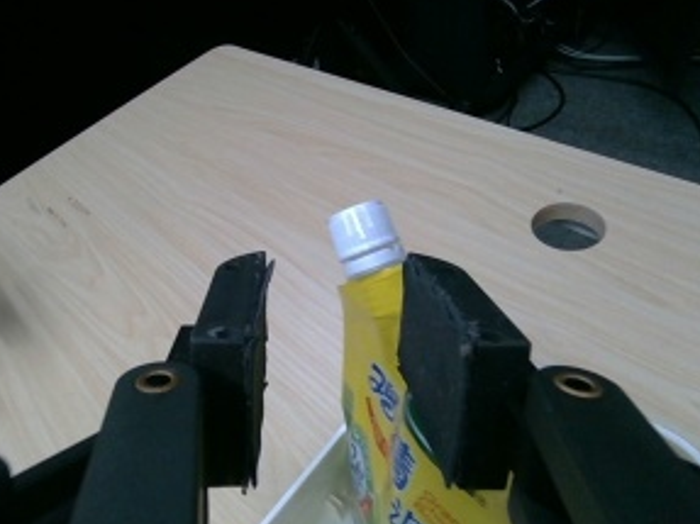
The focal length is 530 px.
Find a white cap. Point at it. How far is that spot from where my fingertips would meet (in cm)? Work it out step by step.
Where the fingertips would meet: at (324, 286), depth ≈ 11.2 cm
White cap: at (367, 242), depth ≈ 15.8 cm
Forward = object depth − fingertip depth = 15.8 − 11.2 = 4.6 cm
Right of the fingertips ≈ 1.6 cm
Down from the fingertips ≈ -1.0 cm
Distance = √(forward² + right² + down²) = √(4.6² + 1.6² + (-1.0)²) = 5.0 cm
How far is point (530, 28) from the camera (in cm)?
148.6
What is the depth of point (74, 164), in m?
0.63
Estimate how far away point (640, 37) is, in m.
1.48
